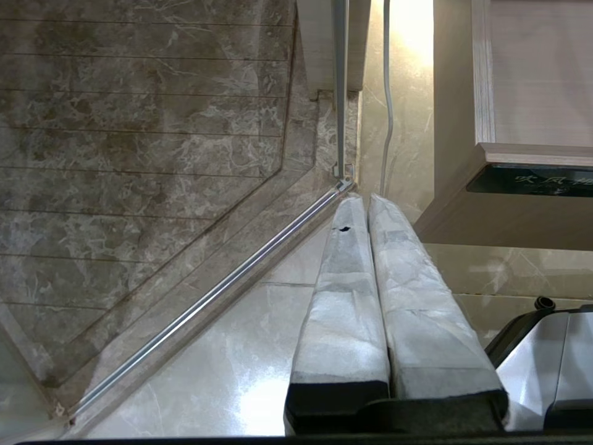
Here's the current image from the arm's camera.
what depth is the spot at pixel (531, 263) at
Roughly is fine. Write numbers in words.
=> Nine inches
For this image, is the camera closer to the floor at (230, 371) or not, when compared with the spot at pixel (524, 70)? Answer yes or no.
=> No
Report the depth value at the spot at pixel (537, 95). Roughly is fine. Write numbers in words.
=> Six inches
What's the spatial distance between the floor at (230, 371) and the spot at pixel (15, 198)? Roughly is fine. Write numbers in words.
=> Seven inches
Where along the depth axis is the spot at pixel (129, 414), counting from the camera? Roughly is fine. Write numbers in words.
=> Nine inches
